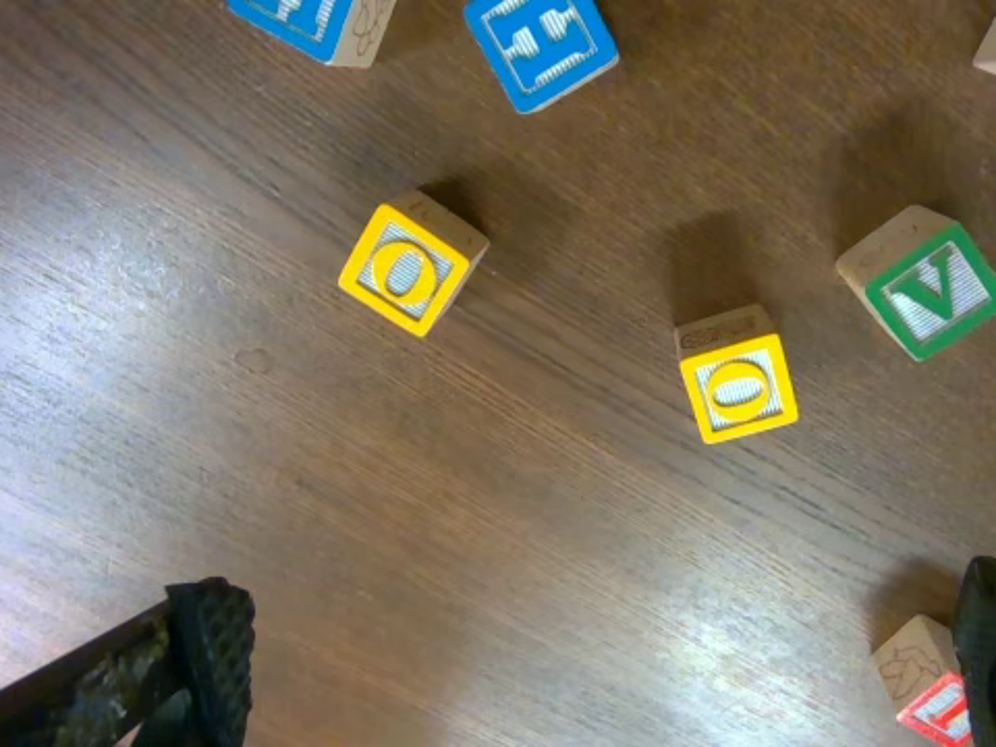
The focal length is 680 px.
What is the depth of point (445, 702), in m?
0.310
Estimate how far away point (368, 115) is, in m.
0.210
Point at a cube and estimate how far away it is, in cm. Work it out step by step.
Pixel: (418, 252)
Endpoints: (379, 311), (445, 208)
Apparent span = sqrt((445 - 379)**2 + (311 - 208)**2) = 122 px
True span ~ 3.8 cm
Distance from the camera = focal length * true span / apparent span = 680 * 3.8 / 122 = 21.2 cm
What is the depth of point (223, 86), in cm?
21.0
